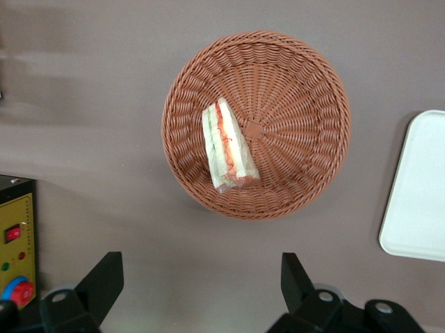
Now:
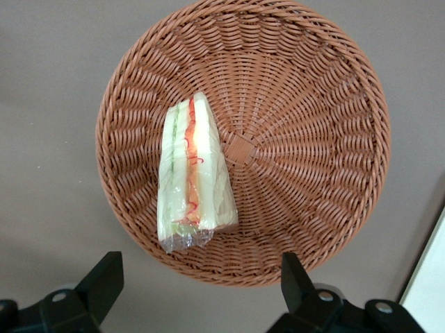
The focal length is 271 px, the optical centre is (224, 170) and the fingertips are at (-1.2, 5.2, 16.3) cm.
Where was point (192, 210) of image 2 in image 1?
[231, 167]
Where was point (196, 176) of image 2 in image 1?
[229, 149]
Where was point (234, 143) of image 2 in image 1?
[249, 126]
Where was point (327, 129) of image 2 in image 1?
[309, 106]
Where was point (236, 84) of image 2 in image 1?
[243, 88]
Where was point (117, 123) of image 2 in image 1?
[173, 126]
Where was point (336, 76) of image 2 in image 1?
[307, 71]
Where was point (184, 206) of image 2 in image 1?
[226, 166]
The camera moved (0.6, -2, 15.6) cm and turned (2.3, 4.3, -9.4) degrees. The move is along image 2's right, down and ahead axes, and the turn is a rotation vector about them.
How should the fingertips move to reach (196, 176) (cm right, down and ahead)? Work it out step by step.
In image 1: (229, 149)
Lens distortion: small
With the camera's turn undone = (229, 149) rotated by (-2.3, -4.3, 9.4) degrees = (211, 159)
Shift in y = 159 - 176 = -17 px
Pixels from centre = 159 - 170 = -11 px
Depth = (focal length * move down - pixels from centre * move ahead) / shift = (271 * (-2) - (-11) * 15.6) / (-17) = (-542 - (-171.6)) / (-17) = -370.4 / (-17) = 21.8 cm
Right of the camera = (x - centre x) * depth / focal length = (196 - 224) * 21.8 / 271 = -2.3 cm
Down from the camera = (y - centre y) * depth / focal length = (176 - 170) * 21.8 / 271 = 0.5 cm
From the fingertips = (right, down, depth) - fingertips = (-2.3, 0.5, 21.8) - (-1.2, 5.2, 16.3) = (-1.1, -4.7, 5.5) cm
Between the fingers? no
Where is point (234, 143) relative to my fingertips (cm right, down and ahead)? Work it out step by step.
In image 1: (249, 126)
Lens distortion: small
With the camera's turn undone = (249, 126) rotated by (-2.3, -4.3, 9.4) degrees = (234, 140)
Shift in y = 140 - 143 = -3 px, too small to triangulate
Estimated depth ~ 30.3 cm
Right of the camera = (x - centre x) * depth / focal length = (234 - 224) * 30.3 / 271 = 1.1 cm
Down from the camera = (y - centre y) * depth / focal length = (143 - 170) * 30.3 / 271 = -3.0 cm
From the fingertips = (right, down, depth) - fingertips = (1.1, -3.0, 30.3) - (-1.2, 5.2, 16.3) = (2.3, -8.2, 14.0) cm
Between the fingers? no
